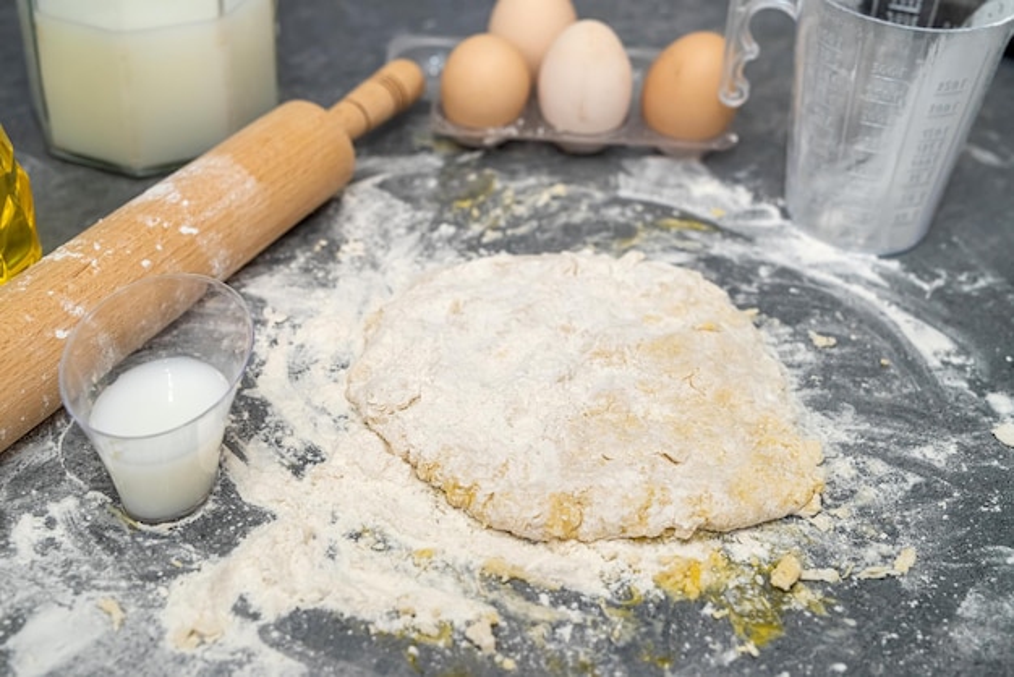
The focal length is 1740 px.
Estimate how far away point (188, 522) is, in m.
0.64
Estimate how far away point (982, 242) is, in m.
0.79
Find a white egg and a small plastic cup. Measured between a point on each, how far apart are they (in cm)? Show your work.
White egg: pixel (585, 80), depth ≈ 78.7 cm
Small plastic cup: pixel (157, 387), depth ≈ 64.4 cm
Gap in the image plane ≈ 21.3 cm
Depth gap = 78.7 - 64.4 = 14.3 cm
Distance = √(gap in the image plane² + depth gap²) = √(21.3² + 14.3²) = 25.7 cm
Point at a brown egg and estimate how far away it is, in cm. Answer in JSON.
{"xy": [687, 89], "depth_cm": 79.3}
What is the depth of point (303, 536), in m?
0.63
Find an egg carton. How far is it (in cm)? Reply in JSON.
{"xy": [536, 122], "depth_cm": 81.8}
